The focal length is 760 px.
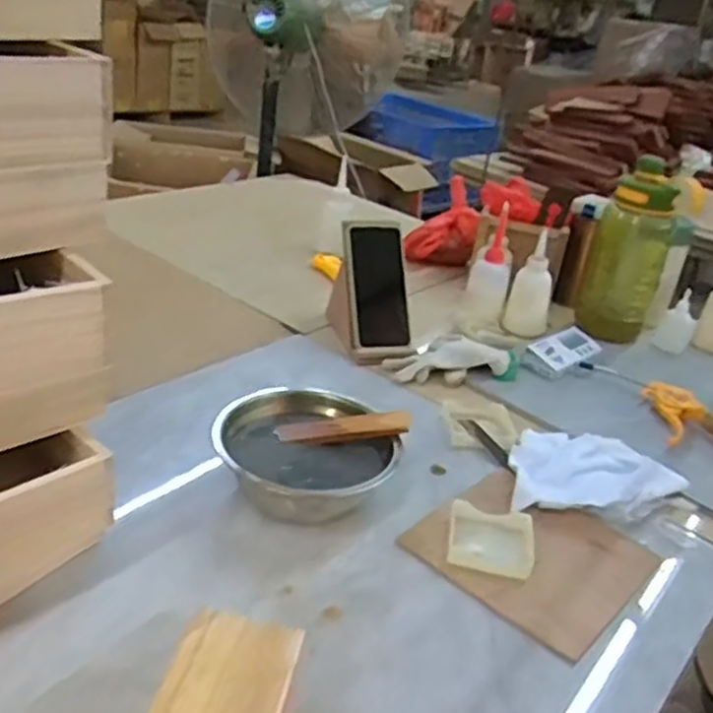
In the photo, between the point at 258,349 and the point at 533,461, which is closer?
the point at 533,461

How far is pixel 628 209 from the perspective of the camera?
1103mm

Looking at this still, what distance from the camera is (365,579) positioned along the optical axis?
0.65 m

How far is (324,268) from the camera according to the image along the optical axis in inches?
50.62

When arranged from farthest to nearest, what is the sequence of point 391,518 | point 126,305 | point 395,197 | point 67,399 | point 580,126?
point 395,197 > point 580,126 > point 126,305 > point 391,518 > point 67,399

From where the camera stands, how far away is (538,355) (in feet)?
3.40

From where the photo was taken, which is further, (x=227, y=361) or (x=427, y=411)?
(x=227, y=361)

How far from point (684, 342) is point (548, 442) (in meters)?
0.55

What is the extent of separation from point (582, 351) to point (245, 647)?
0.77 m

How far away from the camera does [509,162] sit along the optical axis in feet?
7.71

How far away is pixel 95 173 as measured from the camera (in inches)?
20.18

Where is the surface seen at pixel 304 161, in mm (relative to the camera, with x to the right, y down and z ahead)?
(-192, -726, 2806)

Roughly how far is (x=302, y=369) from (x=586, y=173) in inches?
61.77

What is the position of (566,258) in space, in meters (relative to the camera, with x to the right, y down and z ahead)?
(0.331, -0.154, 1.192)

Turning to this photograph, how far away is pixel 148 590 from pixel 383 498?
24.2cm

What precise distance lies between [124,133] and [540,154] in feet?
4.67

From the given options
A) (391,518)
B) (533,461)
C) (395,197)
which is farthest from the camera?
(395,197)

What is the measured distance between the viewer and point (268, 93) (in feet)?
6.59

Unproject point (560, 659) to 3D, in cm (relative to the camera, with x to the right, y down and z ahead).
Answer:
(16.1, 23.8, 59.5)

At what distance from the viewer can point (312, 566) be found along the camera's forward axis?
25.88 inches

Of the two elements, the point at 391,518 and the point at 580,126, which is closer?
the point at 391,518

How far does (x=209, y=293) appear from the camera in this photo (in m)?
1.03

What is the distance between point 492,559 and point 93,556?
345 mm
